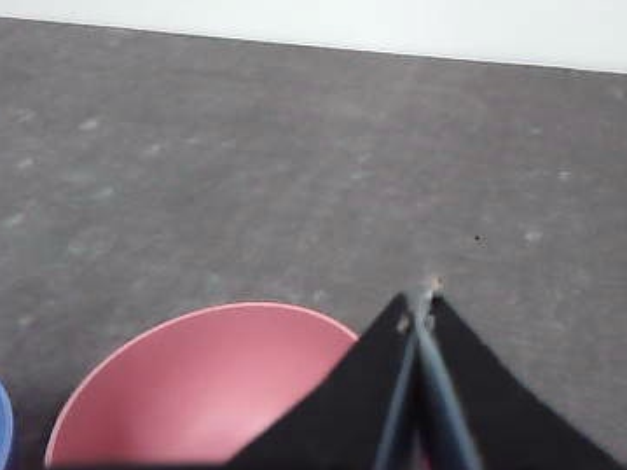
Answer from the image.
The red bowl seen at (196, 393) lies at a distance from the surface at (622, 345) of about 25.1 centimetres.
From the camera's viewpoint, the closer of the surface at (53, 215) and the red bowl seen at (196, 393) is the red bowl seen at (196, 393).
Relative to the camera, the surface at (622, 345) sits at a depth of 47.1 centimetres.
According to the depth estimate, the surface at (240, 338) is 43.0 centimetres from the camera.
